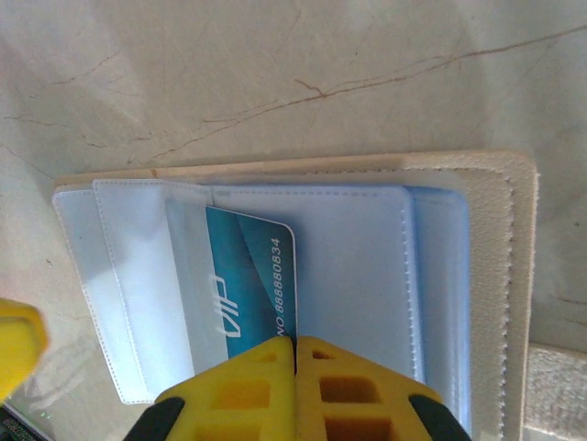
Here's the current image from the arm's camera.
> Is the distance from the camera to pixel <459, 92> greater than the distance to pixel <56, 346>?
No.
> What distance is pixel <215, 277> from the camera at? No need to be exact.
11 centimetres.
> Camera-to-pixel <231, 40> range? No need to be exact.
9 centimetres.
